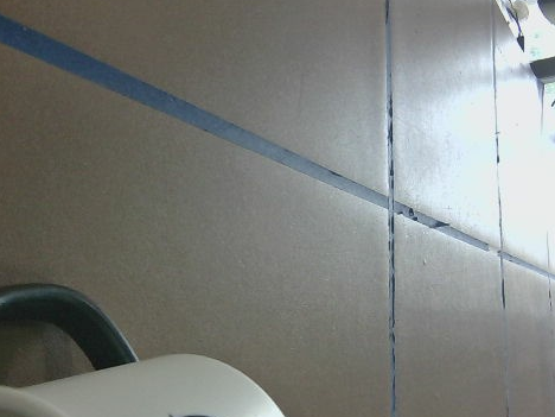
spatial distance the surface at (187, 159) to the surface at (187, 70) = 4.4cm
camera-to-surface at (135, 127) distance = 23.6cm
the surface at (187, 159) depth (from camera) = 26.1cm
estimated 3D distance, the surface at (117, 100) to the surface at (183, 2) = 7.1cm
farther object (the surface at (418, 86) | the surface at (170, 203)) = the surface at (418, 86)
